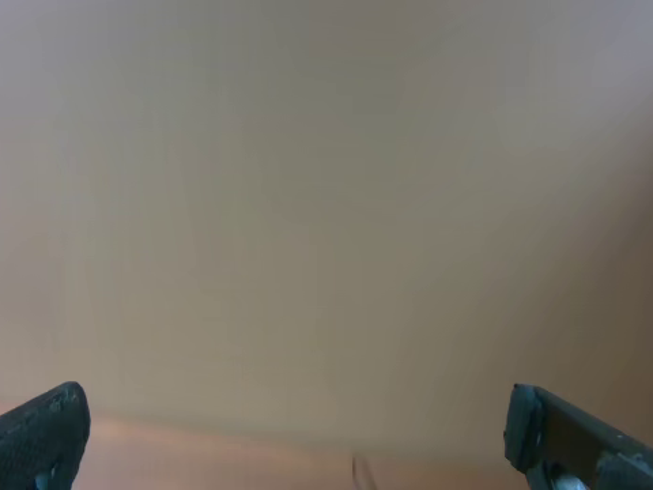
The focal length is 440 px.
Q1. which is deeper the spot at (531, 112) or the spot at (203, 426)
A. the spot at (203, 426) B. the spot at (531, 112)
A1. A

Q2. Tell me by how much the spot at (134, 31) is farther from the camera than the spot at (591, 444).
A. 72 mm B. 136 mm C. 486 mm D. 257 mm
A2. C

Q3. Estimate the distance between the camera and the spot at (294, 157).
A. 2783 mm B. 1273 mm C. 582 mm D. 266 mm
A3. C

